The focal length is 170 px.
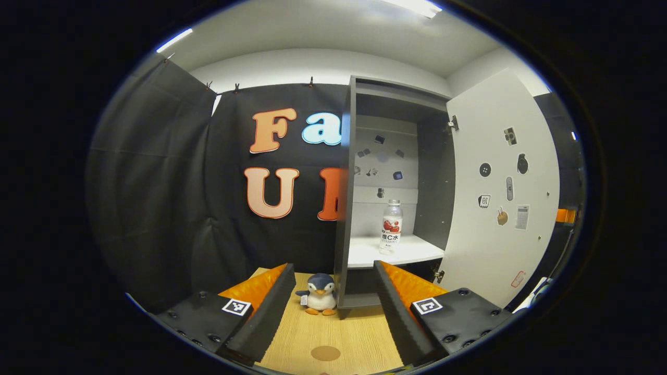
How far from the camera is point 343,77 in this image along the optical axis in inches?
41.69

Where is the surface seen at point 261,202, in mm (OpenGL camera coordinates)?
(-480, -88, -1002)

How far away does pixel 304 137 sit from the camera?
1.024 metres

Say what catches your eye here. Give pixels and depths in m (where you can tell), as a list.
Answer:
- round brown coaster [326,352]
- grey cabinet [345,208]: 0.471 m
- white shelf [411,251]: 0.547 m
- wooden table [359,338]
- small plush penguin [320,294]: 0.571 m
- clear bottle [392,226]

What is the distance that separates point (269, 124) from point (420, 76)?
144.1cm

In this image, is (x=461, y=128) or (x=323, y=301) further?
(x=323, y=301)

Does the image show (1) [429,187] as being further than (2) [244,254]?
No

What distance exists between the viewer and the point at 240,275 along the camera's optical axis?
99.0 cm

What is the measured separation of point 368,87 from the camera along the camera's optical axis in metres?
0.460

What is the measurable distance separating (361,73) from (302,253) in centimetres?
163.2

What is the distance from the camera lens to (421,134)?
684 millimetres

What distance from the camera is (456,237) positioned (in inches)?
17.12

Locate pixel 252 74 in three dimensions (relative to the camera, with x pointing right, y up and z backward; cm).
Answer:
(-74.8, 117.1, -98.8)

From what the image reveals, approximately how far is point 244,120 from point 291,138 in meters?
0.425

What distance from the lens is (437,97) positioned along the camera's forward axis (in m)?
0.449

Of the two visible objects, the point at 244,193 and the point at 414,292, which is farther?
the point at 244,193

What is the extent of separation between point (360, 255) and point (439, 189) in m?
0.413

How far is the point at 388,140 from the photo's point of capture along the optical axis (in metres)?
0.728
